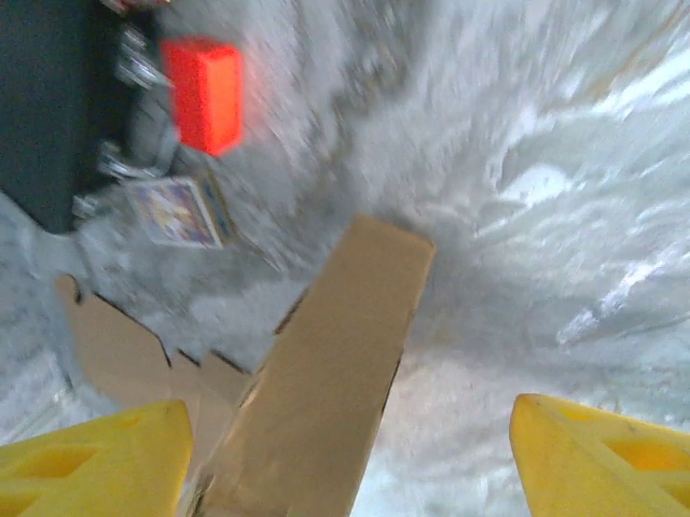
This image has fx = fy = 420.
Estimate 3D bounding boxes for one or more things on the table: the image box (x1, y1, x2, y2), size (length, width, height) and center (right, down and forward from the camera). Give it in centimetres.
1. red box: [163, 38, 243, 156]; [6.3, 3.2, 3.0]; [-8.4, -10.1, 25.9] cm

